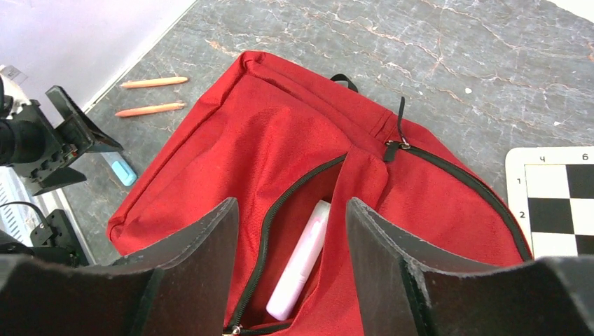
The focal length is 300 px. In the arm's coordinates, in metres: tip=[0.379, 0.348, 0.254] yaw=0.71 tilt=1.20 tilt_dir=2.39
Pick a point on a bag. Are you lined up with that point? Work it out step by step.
Bag: pixel (283, 143)
Spot straight below the gripper: (329, 227)
Offset right in the image: about -0.041 m
Offset up in the image: about 0.078 m
Image right, in the arm's axes = (cos(yaw), sin(yaw)) = (cos(0.71), sin(0.71)) = (0.758, 0.652)
Image up, in the arm's axes = (-sin(yaw), cos(yaw)) = (-0.652, 0.758)
Move = offset right * image right + offset up * image up = -0.041 * (0.758, 0.652) + 0.078 * (-0.652, 0.758) = (-0.082, 0.032) m
Goal = tip + move = (0.379, 0.348) + (-0.082, 0.032) = (0.297, 0.380) m
Distance to move = sqrt((-0.082)^2 + 0.032^2) = 0.088 m
Lined up (within 0.02 m)? 0.088 >= 0.02, so no
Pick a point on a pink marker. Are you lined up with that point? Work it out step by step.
Pink marker: pixel (306, 252)
Spot straight below the gripper: (329, 227)
Offset right in the image: about -0.029 m
Offset up in the image: about -0.019 m
Image right, in the arm's axes = (cos(yaw), sin(yaw)) = (cos(0.71), sin(0.71)) = (0.758, 0.652)
Image up, in the arm's axes = (-sin(yaw), cos(yaw)) = (-0.652, 0.758)
Move = offset right * image right + offset up * image up = -0.029 * (0.758, 0.652) + (-0.019) * (-0.652, 0.758) = (-0.010, -0.033) m
Goal = tip + move = (0.379, 0.348) + (-0.010, -0.033) = (0.369, 0.315) m
Distance to move = sqrt((-0.010)^2 + (-0.033)^2) = 0.034 m
Lined up (within 0.02 m)? 0.034 >= 0.02, so no
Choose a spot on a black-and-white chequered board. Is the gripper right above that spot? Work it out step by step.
Black-and-white chequered board: pixel (549, 171)
Spot straight below the gripper: (329, 227)
Offset right in the image: about 0.223 m
Offset up in the image: about 0.067 m
Image right, in the arm's axes = (cos(yaw), sin(yaw)) = (cos(0.71), sin(0.71)) = (0.758, 0.652)
Image up, in the arm's axes = (-sin(yaw), cos(yaw)) = (-0.652, 0.758)
Move = offset right * image right + offset up * image up = 0.223 * (0.758, 0.652) + 0.067 * (-0.652, 0.758) = (0.125, 0.196) m
Goal = tip + move = (0.379, 0.348) + (0.125, 0.196) = (0.504, 0.544) m
Distance to move = sqrt(0.125^2 + 0.196^2) = 0.232 m
Lined up (within 0.02 m)? 0.232 >= 0.02, so no
